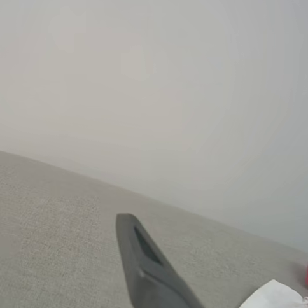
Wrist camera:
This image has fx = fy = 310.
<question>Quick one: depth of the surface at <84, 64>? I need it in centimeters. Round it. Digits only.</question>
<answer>65</answer>
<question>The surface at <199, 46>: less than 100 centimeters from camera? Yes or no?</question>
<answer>yes</answer>
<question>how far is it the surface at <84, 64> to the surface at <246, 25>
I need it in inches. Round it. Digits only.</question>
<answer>12</answer>
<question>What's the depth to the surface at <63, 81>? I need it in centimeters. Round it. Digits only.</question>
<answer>66</answer>
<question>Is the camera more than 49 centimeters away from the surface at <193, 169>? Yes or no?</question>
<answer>yes</answer>
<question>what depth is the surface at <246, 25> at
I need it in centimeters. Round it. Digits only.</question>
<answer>65</answer>
